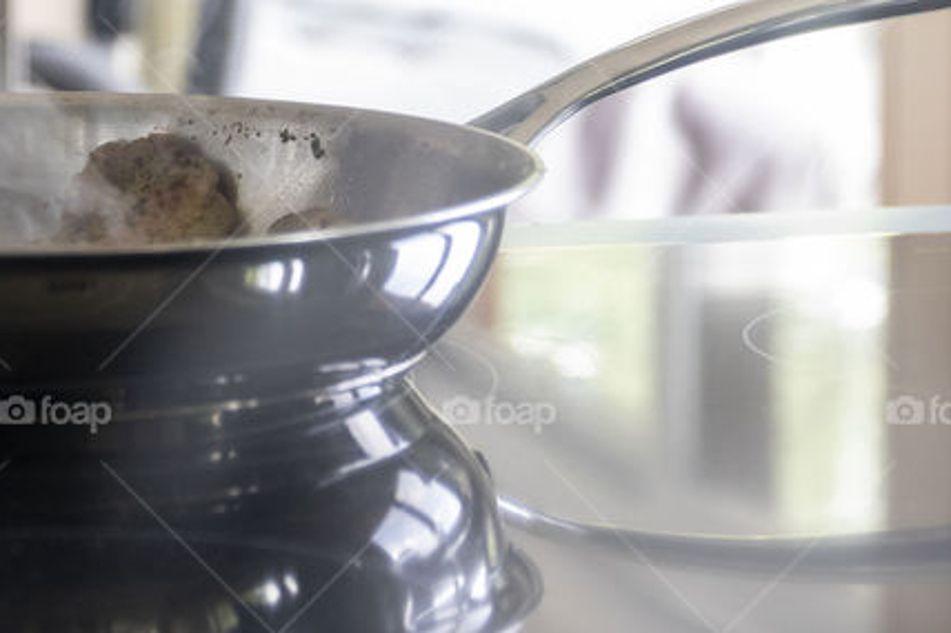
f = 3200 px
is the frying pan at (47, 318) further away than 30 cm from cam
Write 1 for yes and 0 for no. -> 1
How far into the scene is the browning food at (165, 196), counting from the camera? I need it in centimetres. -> 82.5 cm
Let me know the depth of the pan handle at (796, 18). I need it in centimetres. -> 87.7 cm
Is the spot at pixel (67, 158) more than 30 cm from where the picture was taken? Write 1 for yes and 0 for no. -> 1
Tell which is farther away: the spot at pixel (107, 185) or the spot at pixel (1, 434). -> The spot at pixel (107, 185)
